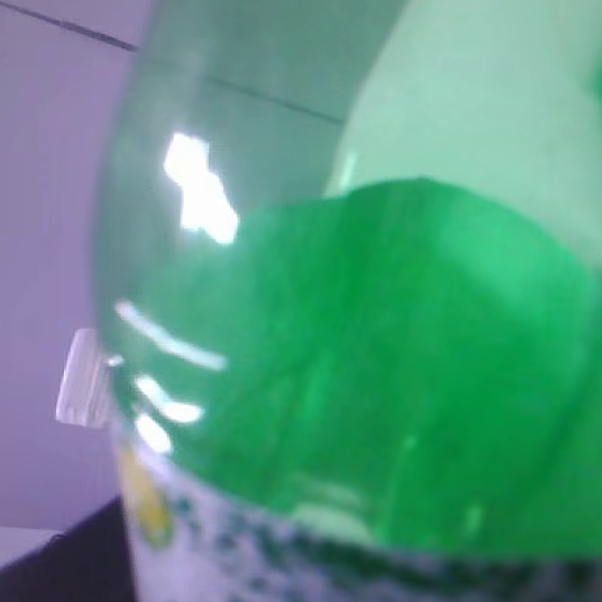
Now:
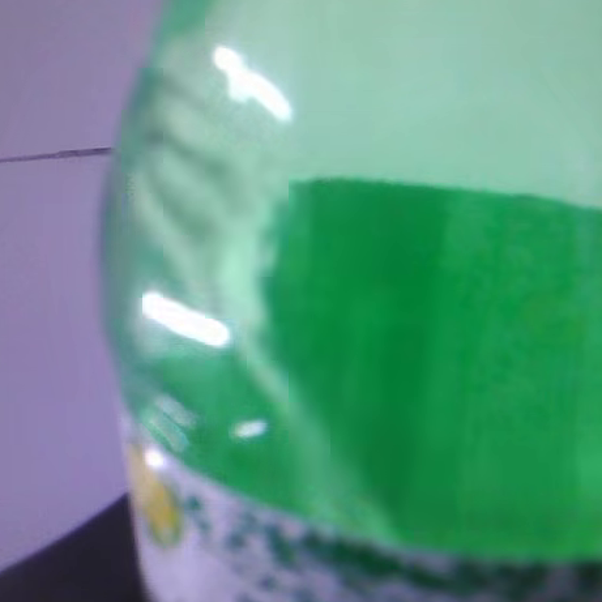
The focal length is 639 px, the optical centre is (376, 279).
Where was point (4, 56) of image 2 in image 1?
out of view
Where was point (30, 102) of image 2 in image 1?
out of view
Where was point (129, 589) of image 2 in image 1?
on the gripper
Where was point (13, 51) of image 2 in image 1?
out of view
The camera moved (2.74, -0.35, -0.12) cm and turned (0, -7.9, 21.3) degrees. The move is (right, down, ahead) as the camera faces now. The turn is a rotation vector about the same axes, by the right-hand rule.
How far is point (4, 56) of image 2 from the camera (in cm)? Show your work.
In image 1: out of view, so can't triangulate
Depth by eye ≈ 40.5 cm
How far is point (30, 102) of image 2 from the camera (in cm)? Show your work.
In image 1: out of view, so can't triangulate
Depth by eye ≈ 41.3 cm
